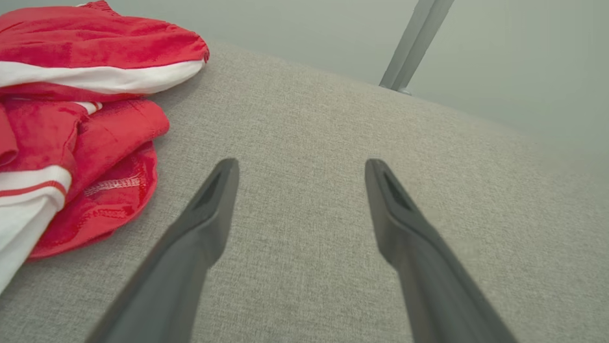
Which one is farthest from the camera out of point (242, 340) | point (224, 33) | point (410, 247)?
point (224, 33)

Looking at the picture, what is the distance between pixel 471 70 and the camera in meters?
0.67

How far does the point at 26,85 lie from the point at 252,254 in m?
0.16

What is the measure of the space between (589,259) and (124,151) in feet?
1.25

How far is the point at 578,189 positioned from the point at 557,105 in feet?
1.53

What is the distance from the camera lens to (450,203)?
27.7 cm

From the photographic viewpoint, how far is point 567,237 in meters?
0.29

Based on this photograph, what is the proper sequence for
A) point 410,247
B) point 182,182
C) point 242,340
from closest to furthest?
1. point 410,247
2. point 242,340
3. point 182,182

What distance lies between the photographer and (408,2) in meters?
0.58

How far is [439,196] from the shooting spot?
27.9cm

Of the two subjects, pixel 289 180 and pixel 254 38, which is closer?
pixel 289 180

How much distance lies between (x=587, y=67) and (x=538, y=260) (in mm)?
631

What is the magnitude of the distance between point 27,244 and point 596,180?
54.1 cm

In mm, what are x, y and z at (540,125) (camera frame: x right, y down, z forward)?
(552, -107, 744)

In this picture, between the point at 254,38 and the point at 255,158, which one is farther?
the point at 254,38

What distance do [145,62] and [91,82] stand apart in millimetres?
63

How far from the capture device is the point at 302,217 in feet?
0.73

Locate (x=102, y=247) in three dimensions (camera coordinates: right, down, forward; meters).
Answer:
(-0.112, 0.042, 0.174)

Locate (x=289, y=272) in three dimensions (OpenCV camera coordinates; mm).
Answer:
(-9, 61, 195)

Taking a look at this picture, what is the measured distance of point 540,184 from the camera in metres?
0.34

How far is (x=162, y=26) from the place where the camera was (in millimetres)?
302

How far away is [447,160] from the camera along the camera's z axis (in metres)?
0.32

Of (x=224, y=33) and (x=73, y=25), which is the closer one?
(x=73, y=25)
